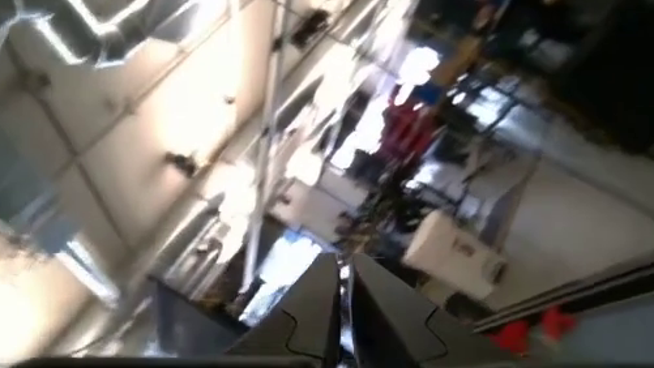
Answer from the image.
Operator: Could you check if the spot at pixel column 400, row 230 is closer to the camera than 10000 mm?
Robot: yes
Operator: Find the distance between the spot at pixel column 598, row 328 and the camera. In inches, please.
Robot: 16.9 in
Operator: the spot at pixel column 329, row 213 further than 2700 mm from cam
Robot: yes
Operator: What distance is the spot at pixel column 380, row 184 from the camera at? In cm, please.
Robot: 505.9 cm
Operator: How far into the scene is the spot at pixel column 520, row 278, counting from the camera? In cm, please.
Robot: 279.2 cm
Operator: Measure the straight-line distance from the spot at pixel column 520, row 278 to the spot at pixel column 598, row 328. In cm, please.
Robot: 260.0 cm
